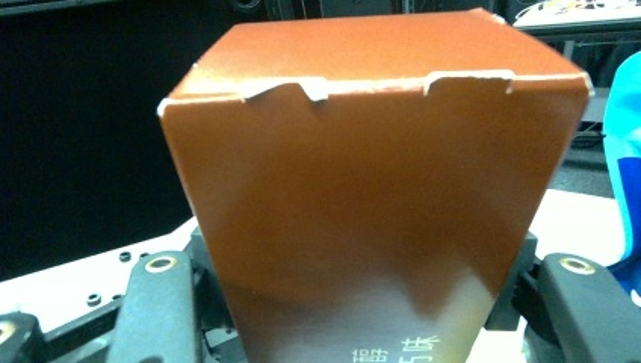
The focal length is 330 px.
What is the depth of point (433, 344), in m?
0.083
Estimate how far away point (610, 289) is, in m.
0.064
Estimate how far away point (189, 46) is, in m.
1.192
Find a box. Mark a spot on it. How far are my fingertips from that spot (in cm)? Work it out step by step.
Where the fingertips would meet: pixel (345, 200), depth ≈ 11.2 cm
Box: pixel (369, 197), depth ≈ 5.5 cm
Forward = object depth - fingertip depth = 5.5 - 11.2 = -5.7 cm
Right of the fingertips ≈ 0.0 cm
Down from the fingertips ≈ -0.4 cm
Distance = √(forward² + right² + down²) = √((-5.7)² + 0.0² + (-0.4)²) = 5.7 cm
